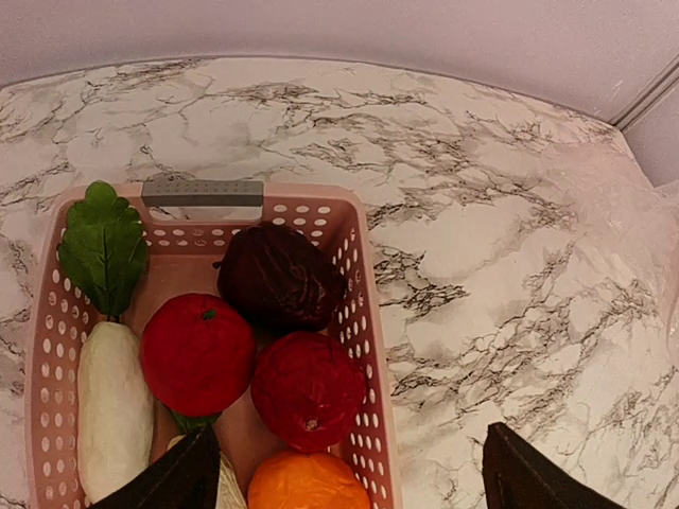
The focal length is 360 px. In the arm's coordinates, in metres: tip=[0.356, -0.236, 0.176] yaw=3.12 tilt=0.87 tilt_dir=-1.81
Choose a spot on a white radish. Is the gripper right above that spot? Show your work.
White radish: at (114, 397)
Spot straight below the gripper: (308, 430)
Offset right in the picture ≈ -0.117 m
Offset up in the picture ≈ 0.008 m
Picture right, in the arm's axes = (cos(yaw), sin(yaw)) = (cos(3.12), sin(3.12)) = (-1.000, 0.022)
Picture up, in the arm's axes = (-sin(yaw), cos(yaw)) = (-0.022, -1.000)
Move = offset right × picture right + offset up × picture up = -0.117 × (-1.000, 0.022) + 0.008 × (-0.022, -1.000) = (0.117, -0.011) m
Target = tip + move = (0.356, -0.236) + (0.117, -0.011) = (0.473, -0.247) m
Length of the move = √(0.117² + (-0.011)²) = 0.118 m
Lined up (within 0.02 m)? 0.118 ≥ 0.02, so no
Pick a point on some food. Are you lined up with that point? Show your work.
Food: at (308, 389)
Spot straight below the gripper: (308, 430)
Offset right in the picture ≈ 0.000 m
Offset up in the picture ≈ 0.022 m
Picture right, in the arm's axes = (cos(yaw), sin(yaw)) = (cos(3.12), sin(3.12)) = (-1.000, 0.022)
Picture up, in the arm's axes = (-sin(yaw), cos(yaw)) = (-0.022, -1.000)
Move = offset right × picture right + offset up × picture up = 0.000 × (-1.000, 0.022) + 0.022 × (-0.022, -1.000) = (0.000, -0.022) m
Target = tip + move = (0.356, -0.236) + (0.000, -0.022) = (0.356, -0.258) m
Length of the move = √(0.000² + (-0.022)²) = 0.022 m
Lined up (within 0.02 m)? 0.022 ≥ 0.02, so no
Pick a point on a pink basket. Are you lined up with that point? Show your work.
Pink basket: at (326, 212)
Spot straight below the gripper: (308, 430)
Offset right in the picture ≈ 0.011 m
Offset up in the picture ≈ 0.138 m
Picture right, in the arm's axes = (cos(yaw), sin(yaw)) = (cos(3.12), sin(3.12)) = (-1.000, 0.022)
Picture up, in the arm's axes = (-sin(yaw), cos(yaw)) = (-0.022, -1.000)
Move = offset right × picture right + offset up × picture up = 0.011 × (-1.000, 0.022) + 0.138 × (-0.022, -1.000) = (-0.014, -0.138) m
Target = tip + move = (0.356, -0.236) + (-0.014, -0.138) = (0.342, -0.374) m
Length of the move = √((-0.014)² + (-0.138)²) = 0.139 m
Lined up (within 0.02 m)? 0.139 ≥ 0.02, so no
